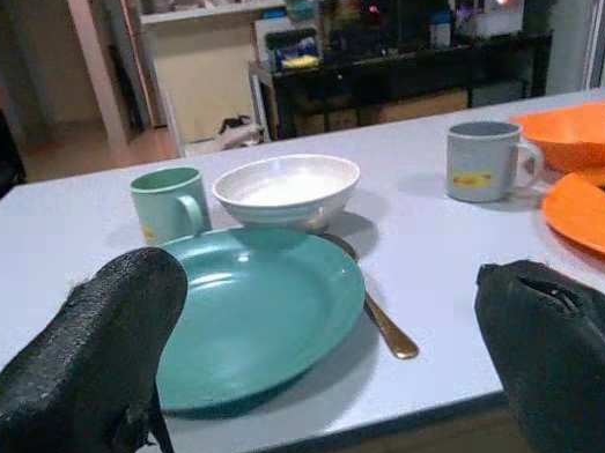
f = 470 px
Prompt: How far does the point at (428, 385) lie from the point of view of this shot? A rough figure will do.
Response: roughly 29 cm

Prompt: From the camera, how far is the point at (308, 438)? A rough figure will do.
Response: roughly 26 cm

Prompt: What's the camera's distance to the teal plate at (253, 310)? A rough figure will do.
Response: roughly 38 cm

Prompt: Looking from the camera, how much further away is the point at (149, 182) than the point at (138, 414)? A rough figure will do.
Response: roughly 44 cm

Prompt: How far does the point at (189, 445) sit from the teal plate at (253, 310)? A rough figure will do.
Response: roughly 13 cm

